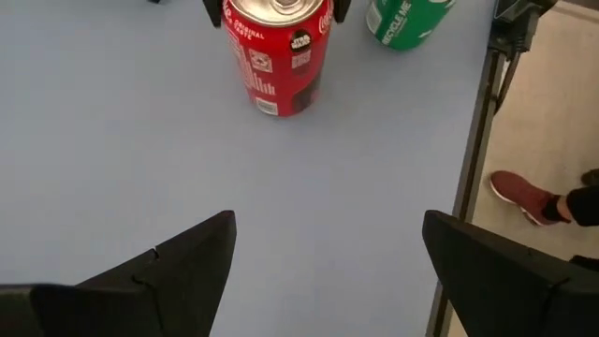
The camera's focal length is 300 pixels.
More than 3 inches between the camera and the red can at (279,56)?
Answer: yes
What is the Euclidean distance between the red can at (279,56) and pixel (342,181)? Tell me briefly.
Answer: Straight-line distance, the red can at (279,56) to pixel (342,181): 5.2 inches.
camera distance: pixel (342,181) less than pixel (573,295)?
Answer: no
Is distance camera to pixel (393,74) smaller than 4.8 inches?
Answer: no
